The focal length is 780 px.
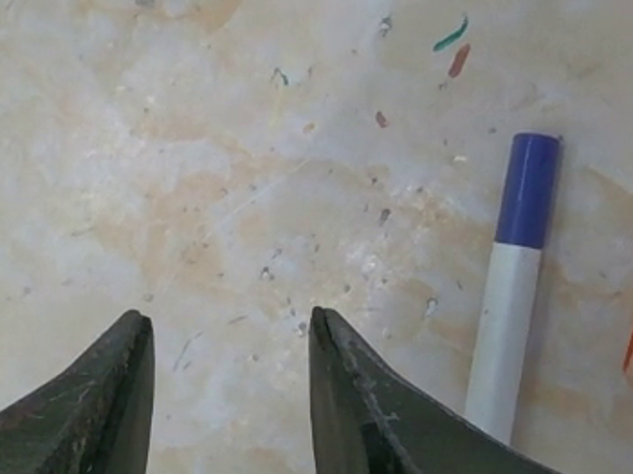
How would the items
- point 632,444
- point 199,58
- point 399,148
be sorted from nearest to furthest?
point 632,444, point 399,148, point 199,58

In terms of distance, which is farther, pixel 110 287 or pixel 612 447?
pixel 110 287

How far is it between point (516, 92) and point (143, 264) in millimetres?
129

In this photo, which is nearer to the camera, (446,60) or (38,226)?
(446,60)

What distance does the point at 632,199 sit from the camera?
213mm

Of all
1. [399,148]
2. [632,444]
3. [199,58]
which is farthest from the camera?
[199,58]

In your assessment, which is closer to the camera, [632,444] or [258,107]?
[632,444]

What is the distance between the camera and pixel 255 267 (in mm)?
246

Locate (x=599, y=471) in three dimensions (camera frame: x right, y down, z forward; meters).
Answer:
(0.075, 0.062, 0.214)

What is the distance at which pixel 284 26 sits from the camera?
245mm

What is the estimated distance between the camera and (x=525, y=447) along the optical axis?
0.722 ft

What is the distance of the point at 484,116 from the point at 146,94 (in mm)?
111

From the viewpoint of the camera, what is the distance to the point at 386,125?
0.234m

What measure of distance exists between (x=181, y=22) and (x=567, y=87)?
0.123 meters

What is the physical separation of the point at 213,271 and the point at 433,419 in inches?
6.37

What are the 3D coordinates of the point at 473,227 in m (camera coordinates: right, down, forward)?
(0.044, -0.003, 0.226)

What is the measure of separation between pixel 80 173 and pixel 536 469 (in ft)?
0.717

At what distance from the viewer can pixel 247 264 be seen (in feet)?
0.810

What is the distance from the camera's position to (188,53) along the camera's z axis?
10.05 inches

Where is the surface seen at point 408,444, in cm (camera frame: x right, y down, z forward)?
(1.0, 2.3, 8.7)

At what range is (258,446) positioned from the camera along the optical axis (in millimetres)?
244

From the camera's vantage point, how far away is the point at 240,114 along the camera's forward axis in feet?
0.816

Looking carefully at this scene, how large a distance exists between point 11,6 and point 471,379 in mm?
208
